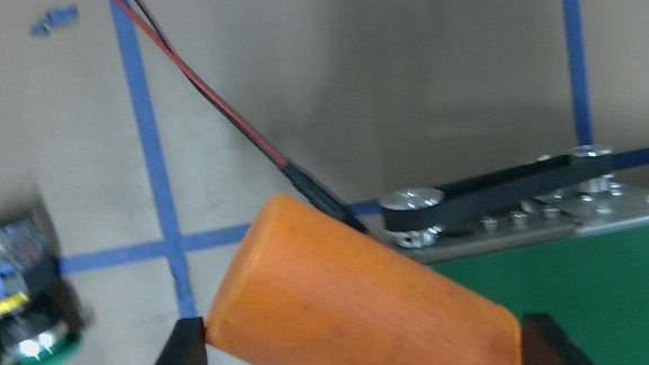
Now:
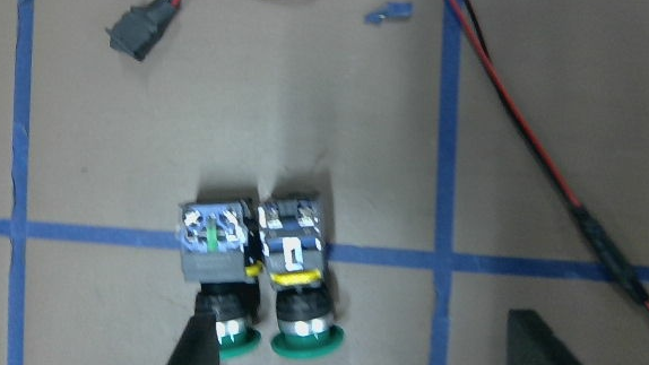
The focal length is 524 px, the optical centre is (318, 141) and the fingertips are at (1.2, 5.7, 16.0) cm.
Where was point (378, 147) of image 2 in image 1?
[81, 155]
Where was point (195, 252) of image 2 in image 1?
out of view
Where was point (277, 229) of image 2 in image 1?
out of view
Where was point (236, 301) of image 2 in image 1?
out of view
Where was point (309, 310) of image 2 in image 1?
[28, 331]
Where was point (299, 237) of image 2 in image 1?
out of view
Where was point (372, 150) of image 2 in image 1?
[76, 159]
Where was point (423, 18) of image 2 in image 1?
[91, 18]
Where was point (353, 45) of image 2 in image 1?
[27, 61]
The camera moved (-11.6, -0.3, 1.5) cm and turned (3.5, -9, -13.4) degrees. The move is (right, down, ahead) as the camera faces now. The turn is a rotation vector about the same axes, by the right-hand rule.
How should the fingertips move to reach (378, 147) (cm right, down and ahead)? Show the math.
Match in image 1: (81, 155)
Lens distortion: small
Without the rotation = (81, 155) rotated by (-3.5, 9, 13.4) degrees = (173, 142)
Shift in x = 173 - 378 = -205 px
Pixels from centre = 173 - 318 = -145 px
Depth = (focal length * move right - pixels from centre * move ahead) / shift = (524 * (-11.6) - (-145) * 1.5) / (-205) = (-6078.4 - (-217.5)) / (-205) = -5860.9 / (-205) = 28.6 cm
Right of the camera = (x - centre x) * depth / focal length = (378 - 318) * 28.6 / 524 = 3.3 cm
Down from the camera = (y - centre y) * depth / focal length = (147 - 141) * 28.6 / 524 = 0.3 cm
From the fingertips = (right, down, depth) - fingertips = (3.3, 0.3, 28.6) - (1.2, 5.7, 16.0) = (2.1, -5.4, 12.6) cm
Between the fingers? no
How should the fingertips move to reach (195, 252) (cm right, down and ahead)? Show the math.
Match in image 1: out of view, so can't triangulate
Depth by eye ~ 26.6 cm
Right of the camera = (x - centre x) * depth / focal length = (195 - 318) * 26.6 / 524 = -6.2 cm
Down from the camera = (y - centre y) * depth / focal length = (252 - 141) * 26.6 / 524 = 5.6 cm
From the fingertips = (right, down, depth) - fingertips = (-6.2, 5.6, 26.6) - (1.2, 5.7, 16.0) = (-7.4, -0.1, 10.6) cm
Between the fingers? no
